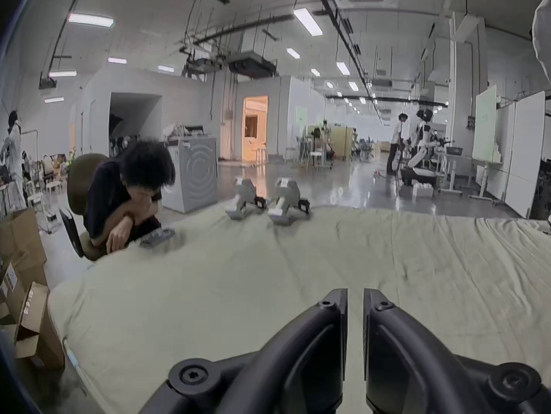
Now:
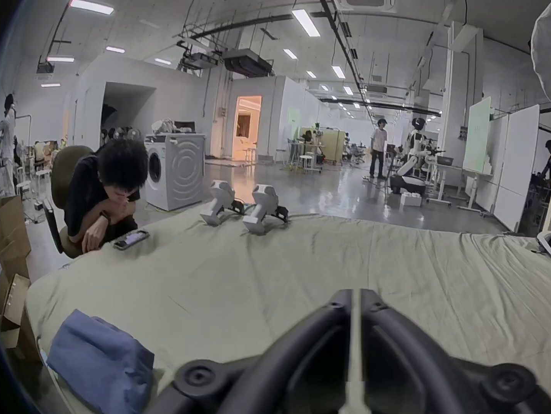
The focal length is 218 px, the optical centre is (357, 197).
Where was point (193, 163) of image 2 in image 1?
[206, 165]
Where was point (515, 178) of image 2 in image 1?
[525, 166]
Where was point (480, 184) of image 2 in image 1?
[490, 172]
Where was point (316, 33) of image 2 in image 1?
[318, 31]
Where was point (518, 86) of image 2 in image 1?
[522, 74]
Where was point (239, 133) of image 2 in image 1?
[247, 134]
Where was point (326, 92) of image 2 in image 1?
[332, 89]
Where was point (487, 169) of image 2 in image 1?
[497, 157]
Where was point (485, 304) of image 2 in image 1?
[502, 278]
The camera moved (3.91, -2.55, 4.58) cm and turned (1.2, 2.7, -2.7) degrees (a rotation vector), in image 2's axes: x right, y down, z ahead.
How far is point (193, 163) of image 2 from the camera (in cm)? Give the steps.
Same point in image 1: (206, 165)
Lens distortion: too large to triangulate
Depth by eye ≈ 202.2 cm
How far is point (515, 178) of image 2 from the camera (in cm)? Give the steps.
Same point in image 1: (525, 166)
Lens distortion: too large to triangulate
Depth by eye ≈ 261.7 cm
